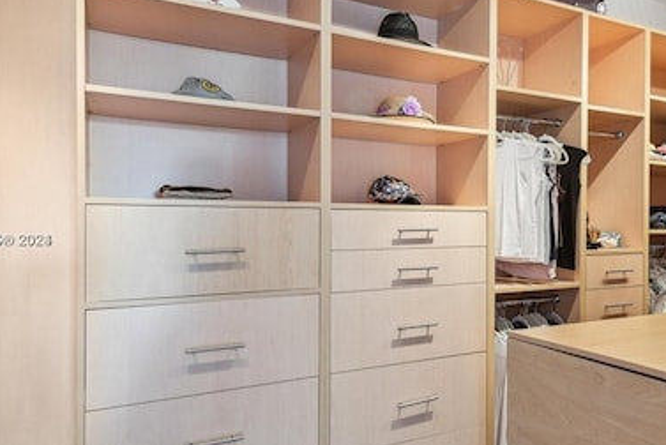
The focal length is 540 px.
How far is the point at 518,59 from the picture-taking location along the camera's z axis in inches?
111

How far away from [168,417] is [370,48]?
1.49m

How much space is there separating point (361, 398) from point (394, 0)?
66.4 inches

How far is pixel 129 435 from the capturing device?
1.69 meters

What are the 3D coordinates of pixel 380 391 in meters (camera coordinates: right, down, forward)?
(0.19, 0.64, 2.02)

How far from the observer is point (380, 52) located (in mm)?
2151

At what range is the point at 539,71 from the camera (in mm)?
2711

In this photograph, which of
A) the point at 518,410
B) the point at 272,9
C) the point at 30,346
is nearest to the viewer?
the point at 518,410

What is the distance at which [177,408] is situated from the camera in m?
1.75

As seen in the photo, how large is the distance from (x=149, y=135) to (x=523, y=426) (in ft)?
5.41

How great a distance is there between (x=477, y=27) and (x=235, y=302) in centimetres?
154

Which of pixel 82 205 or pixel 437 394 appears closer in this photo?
pixel 82 205

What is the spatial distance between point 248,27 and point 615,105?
1965 millimetres

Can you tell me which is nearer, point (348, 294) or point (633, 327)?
point (633, 327)

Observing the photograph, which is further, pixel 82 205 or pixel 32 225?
pixel 32 225

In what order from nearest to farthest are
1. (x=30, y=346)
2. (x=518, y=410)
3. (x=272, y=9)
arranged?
(x=518, y=410), (x=30, y=346), (x=272, y=9)

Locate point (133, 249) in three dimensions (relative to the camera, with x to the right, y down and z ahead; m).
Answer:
(-0.59, 0.09, 1.71)

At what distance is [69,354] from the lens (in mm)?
1968

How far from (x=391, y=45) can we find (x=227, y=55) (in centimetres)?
65

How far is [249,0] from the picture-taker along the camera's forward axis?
2251mm

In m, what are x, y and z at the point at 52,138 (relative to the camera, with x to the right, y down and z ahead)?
(-0.94, -0.28, 1.97)

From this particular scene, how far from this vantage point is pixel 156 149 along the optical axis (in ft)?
6.98

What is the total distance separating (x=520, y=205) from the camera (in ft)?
7.76
